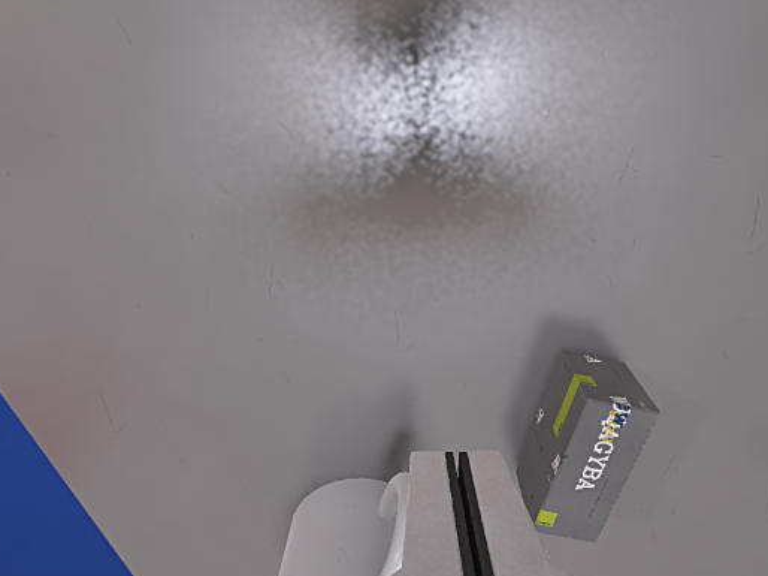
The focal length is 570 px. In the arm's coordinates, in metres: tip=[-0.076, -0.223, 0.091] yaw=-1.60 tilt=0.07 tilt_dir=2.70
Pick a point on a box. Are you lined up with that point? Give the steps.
Box: pixel (583, 445)
Spot straight below the gripper: (427, 248)
Offset right in the picture: about 0.062 m
Offset up in the picture: about -0.069 m
Picture right, in the arm's axes = (cos(yaw), sin(yaw)) = (cos(-1.60), sin(-1.60)) = (-0.029, -1.000)
Picture up, in the arm's axes = (-sin(yaw), cos(yaw)) = (1.000, -0.029)
Move = offset right * picture right + offset up * picture up = 0.062 * (-0.029, -1.000) + (-0.069) * (1.000, -0.029) = (-0.071, -0.060) m
New position = tip + move = (-0.076, -0.223) + (-0.071, -0.060) = (-0.147, -0.283) m
Distance to move = sqrt((-0.071)^2 + (-0.060)^2) = 0.093 m
Lined up (within 0.02 m)? 0.093 >= 0.02, so no
